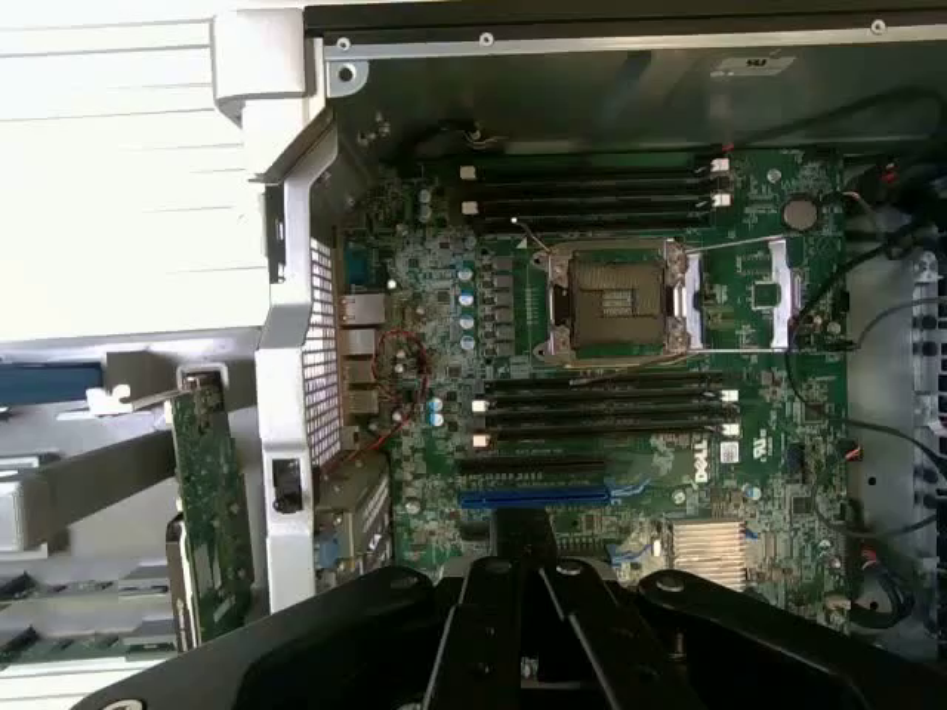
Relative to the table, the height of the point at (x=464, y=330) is 1.5 cm.
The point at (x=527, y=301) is 1.6 cm above the table.
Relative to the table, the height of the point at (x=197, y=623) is 7.2 cm.
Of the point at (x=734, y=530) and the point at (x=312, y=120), the point at (x=312, y=120) is higher.
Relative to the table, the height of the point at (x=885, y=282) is 0.0 cm.
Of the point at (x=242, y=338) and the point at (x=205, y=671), the point at (x=242, y=338) is lower.
